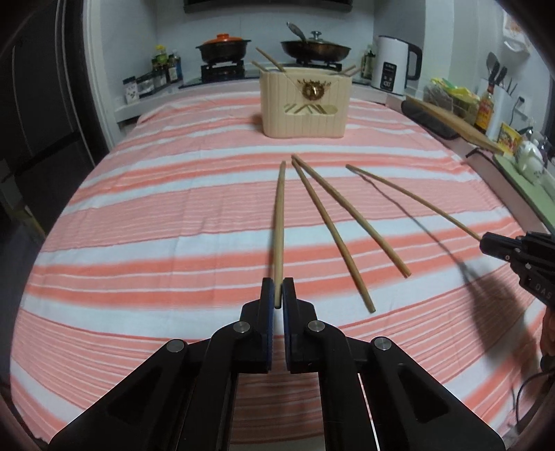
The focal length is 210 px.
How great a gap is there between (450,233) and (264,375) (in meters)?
0.267

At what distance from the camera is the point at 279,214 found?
0.721ft

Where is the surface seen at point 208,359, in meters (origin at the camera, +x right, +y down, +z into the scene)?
(-0.023, 0.044, 0.061)

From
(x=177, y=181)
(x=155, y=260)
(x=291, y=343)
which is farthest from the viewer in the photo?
(x=177, y=181)

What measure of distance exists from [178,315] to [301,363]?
124 millimetres

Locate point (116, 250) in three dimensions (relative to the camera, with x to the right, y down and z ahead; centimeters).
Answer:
(-18.0, 2.3, 19.3)

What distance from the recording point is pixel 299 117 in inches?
13.44

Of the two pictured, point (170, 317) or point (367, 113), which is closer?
point (170, 317)

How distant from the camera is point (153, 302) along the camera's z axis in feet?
0.514

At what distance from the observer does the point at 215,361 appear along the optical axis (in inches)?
2.39

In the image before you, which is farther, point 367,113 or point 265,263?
point 367,113

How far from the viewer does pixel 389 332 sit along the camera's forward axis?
0.139 metres

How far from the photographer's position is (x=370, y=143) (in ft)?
1.202

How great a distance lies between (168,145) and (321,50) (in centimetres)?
73.6

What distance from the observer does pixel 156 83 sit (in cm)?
67.7

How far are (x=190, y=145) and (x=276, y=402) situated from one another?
1.306 ft

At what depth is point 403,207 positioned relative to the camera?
9.46 inches
